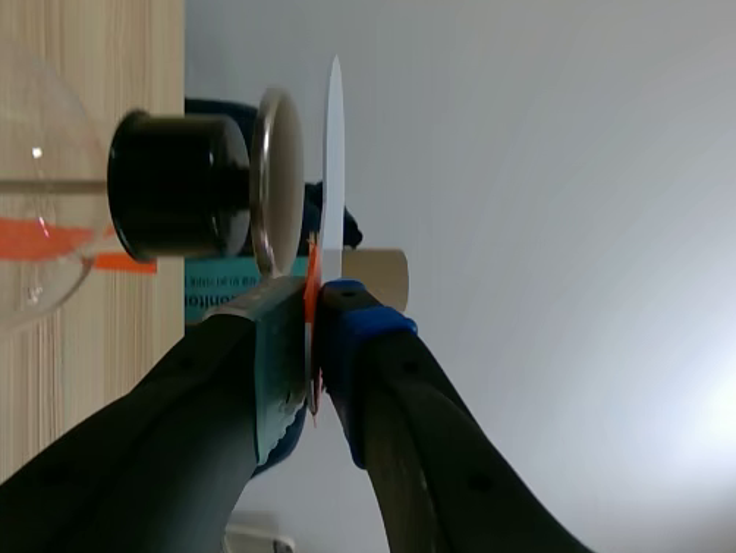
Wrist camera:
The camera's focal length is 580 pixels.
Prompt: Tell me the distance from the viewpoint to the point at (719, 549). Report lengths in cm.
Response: 197.3

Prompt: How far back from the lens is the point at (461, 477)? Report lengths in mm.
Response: 67

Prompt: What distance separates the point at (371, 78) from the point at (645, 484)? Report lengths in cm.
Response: 148.1

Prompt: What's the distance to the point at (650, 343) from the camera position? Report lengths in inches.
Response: 49.9

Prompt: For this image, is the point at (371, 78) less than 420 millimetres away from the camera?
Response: No

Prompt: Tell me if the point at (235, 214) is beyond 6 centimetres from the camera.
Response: Yes

